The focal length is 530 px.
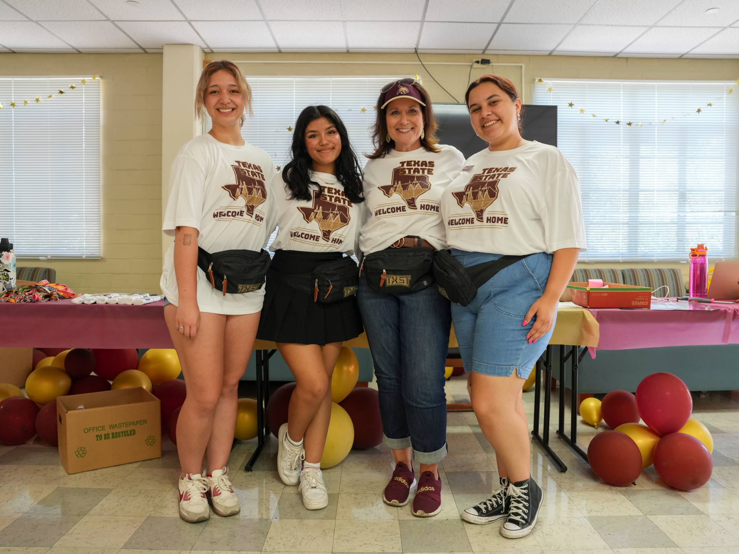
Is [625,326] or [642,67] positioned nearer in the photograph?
[625,326]

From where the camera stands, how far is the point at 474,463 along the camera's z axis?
7.74 ft

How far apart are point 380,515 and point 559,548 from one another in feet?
1.97

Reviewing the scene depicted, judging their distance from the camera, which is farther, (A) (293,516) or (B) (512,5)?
(B) (512,5)

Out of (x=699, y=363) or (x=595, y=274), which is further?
(x=595, y=274)

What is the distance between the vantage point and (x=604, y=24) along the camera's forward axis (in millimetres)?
4370

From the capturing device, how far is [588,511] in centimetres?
190

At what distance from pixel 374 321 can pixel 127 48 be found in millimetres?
4464

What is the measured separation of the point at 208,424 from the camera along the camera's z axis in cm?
187

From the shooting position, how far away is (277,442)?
2671 mm

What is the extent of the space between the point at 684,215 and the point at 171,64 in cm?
510

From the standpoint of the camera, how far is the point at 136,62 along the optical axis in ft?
16.6

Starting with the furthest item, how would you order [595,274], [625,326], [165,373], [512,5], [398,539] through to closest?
[595,274] → [512,5] → [165,373] → [625,326] → [398,539]

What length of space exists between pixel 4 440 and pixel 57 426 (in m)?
0.35

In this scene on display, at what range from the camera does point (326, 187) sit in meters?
1.91

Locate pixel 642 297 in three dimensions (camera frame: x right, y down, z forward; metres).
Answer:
(1.17, 0.09, 2.26)

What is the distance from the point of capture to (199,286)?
1.77 meters

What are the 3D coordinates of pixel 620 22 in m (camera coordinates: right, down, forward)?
(2.06, -2.09, 4.33)

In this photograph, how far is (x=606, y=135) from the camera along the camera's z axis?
205 inches

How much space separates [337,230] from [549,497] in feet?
4.25

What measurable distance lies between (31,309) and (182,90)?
319 centimetres

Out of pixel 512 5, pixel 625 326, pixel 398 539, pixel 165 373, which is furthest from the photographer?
pixel 512 5

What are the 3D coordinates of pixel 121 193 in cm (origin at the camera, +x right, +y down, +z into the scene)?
(-237, -80, 508)
